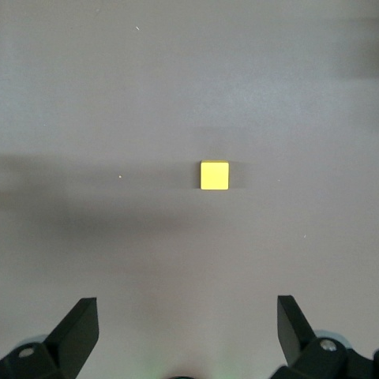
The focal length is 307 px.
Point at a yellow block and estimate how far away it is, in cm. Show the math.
Position in the image: (215, 174)
Edges: (215, 160), (215, 189)
Span in pixels = 189 − 160 = 29 px
Physical span ≈ 5.3 cm
Depth = focal length × physical span ÷ span in pixels = 307 × 5.3 ÷ 29 = 56.1 cm
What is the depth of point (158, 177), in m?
0.60
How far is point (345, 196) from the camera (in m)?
0.60
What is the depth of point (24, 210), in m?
0.62
